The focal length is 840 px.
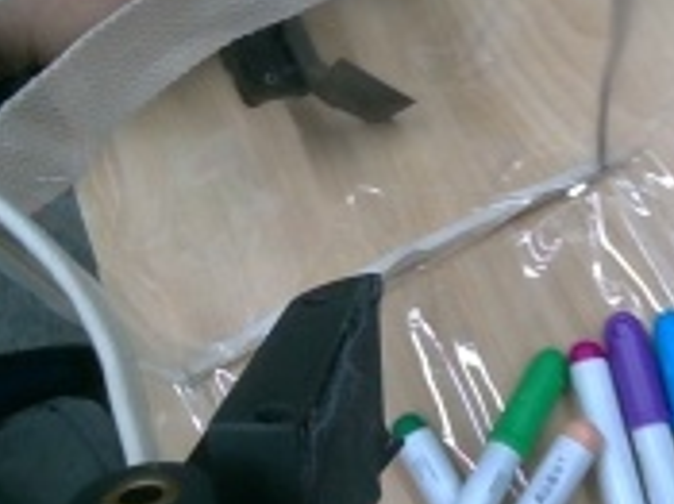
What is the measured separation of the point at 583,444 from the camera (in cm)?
29.4

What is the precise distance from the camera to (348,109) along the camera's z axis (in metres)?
0.373

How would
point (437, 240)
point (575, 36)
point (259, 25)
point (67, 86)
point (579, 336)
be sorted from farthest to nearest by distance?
1. point (575, 36)
2. point (437, 240)
3. point (579, 336)
4. point (259, 25)
5. point (67, 86)

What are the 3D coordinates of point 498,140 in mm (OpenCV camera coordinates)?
(74, -51, 375)

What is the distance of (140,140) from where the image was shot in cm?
41.6

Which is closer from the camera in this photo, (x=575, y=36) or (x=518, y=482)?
(x=518, y=482)

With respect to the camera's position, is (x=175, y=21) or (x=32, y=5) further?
(x=32, y=5)

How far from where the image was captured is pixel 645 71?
371mm

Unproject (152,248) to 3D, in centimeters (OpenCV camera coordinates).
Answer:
(-7.8, -0.1, 39.0)

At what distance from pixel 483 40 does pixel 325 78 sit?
0.295ft

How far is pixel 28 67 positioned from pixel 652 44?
11.41 inches

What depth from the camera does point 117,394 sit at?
0.118 m

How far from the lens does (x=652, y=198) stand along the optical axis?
1.127 ft

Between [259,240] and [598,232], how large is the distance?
147mm

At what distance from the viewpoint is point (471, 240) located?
1.166 ft

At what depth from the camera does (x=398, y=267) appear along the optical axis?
0.354 metres

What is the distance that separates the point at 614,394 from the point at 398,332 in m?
0.092

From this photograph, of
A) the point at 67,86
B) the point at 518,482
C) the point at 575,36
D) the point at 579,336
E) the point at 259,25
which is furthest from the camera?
the point at 575,36

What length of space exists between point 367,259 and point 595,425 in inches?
4.74

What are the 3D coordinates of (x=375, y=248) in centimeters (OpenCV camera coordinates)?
(1.8, -0.2, 36.5)

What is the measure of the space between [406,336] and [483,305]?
3.4cm

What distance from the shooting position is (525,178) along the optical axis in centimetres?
36.3

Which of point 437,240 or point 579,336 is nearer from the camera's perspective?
point 579,336
